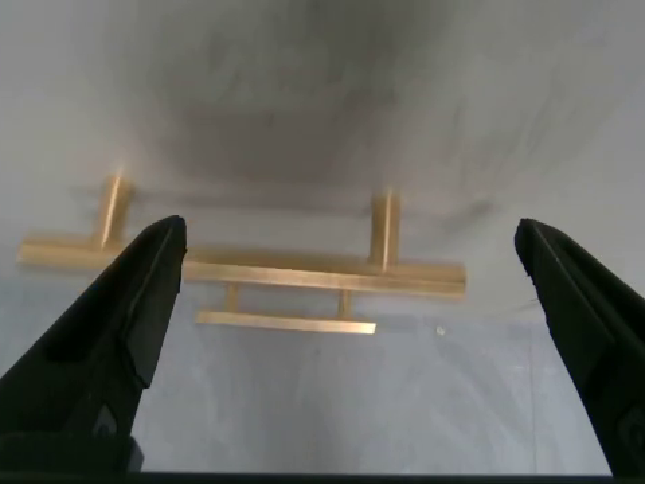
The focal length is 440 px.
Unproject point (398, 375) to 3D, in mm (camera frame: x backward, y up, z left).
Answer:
(-573, -174, -98)

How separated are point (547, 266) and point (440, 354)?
0.50 metres

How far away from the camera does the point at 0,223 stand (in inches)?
9.44

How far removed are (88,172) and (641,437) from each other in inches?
7.00

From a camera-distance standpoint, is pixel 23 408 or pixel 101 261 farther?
pixel 101 261

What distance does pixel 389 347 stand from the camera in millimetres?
582

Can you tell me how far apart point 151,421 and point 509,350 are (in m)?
0.47

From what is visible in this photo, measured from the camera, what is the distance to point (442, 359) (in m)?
0.58

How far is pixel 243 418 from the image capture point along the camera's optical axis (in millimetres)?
559

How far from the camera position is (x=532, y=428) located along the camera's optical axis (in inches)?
21.82

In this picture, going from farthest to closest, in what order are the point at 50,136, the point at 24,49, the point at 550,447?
the point at 550,447 > the point at 50,136 > the point at 24,49

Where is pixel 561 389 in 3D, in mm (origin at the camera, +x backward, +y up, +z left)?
(-567, -190, -307)

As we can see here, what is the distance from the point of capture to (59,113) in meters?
0.13

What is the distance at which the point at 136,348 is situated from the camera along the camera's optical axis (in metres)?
0.10

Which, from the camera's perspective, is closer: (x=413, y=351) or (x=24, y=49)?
(x=24, y=49)

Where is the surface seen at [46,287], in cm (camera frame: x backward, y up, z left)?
(-59.6, -6.1, 37.4)

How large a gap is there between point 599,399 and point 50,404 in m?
0.11

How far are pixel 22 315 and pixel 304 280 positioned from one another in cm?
59.2

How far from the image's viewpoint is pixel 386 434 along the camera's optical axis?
0.55 metres

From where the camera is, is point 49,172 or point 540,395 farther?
point 540,395

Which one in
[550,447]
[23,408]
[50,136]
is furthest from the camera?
[550,447]

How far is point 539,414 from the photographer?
1.833 feet
